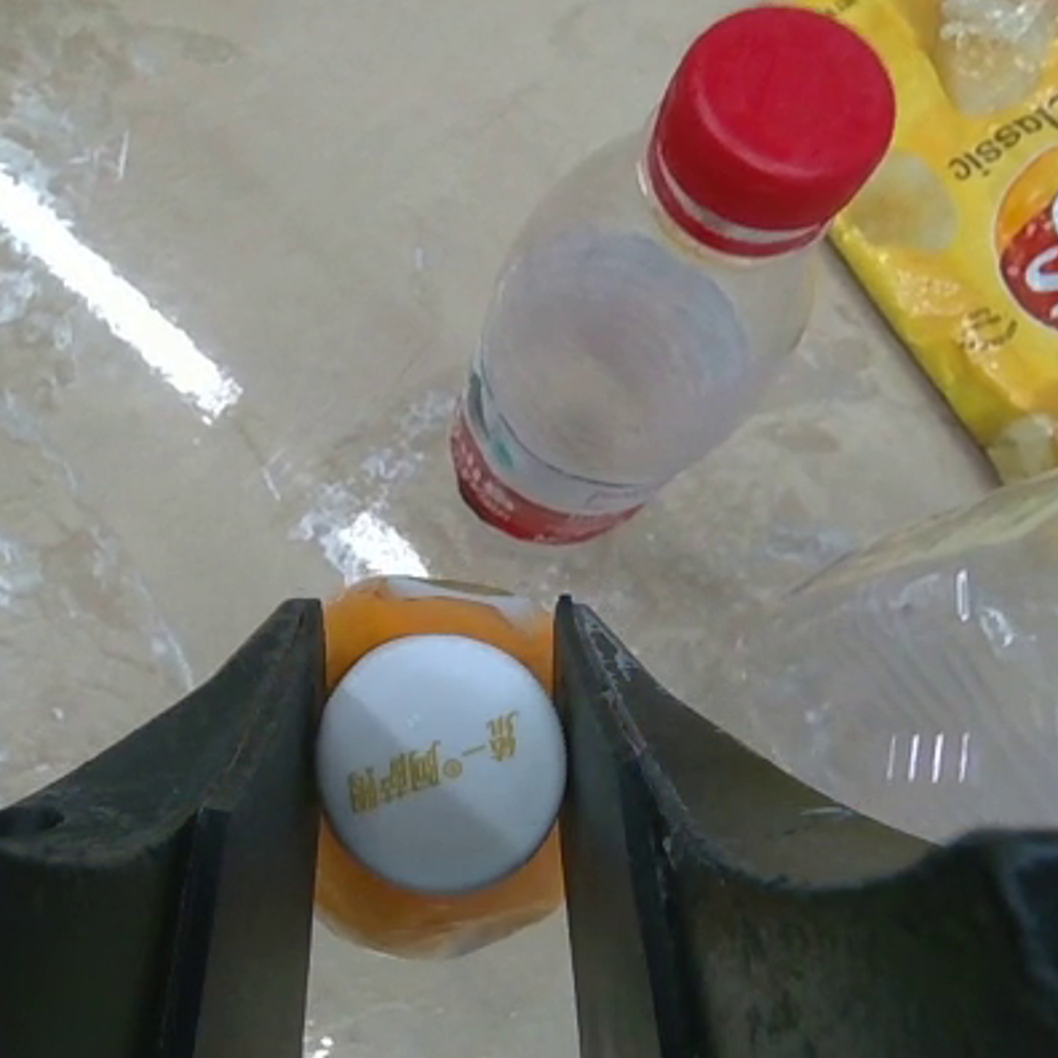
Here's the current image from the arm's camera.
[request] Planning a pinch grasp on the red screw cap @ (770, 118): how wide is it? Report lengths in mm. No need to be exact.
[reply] 30 millimetres
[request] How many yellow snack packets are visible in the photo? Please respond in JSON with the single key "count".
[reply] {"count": 1}
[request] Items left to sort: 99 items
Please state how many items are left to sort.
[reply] There are 99 items left to sort.
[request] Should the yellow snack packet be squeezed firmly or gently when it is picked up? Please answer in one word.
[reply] Gently
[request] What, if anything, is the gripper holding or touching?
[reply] An orange bottle with a white cap
